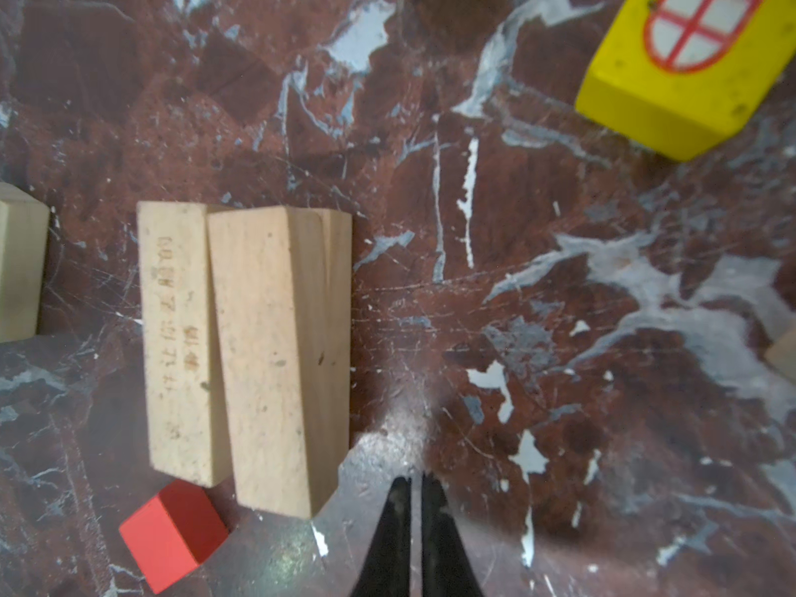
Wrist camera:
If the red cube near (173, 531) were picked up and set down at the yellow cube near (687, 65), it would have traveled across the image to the right.
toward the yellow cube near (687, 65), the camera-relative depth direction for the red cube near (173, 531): closer
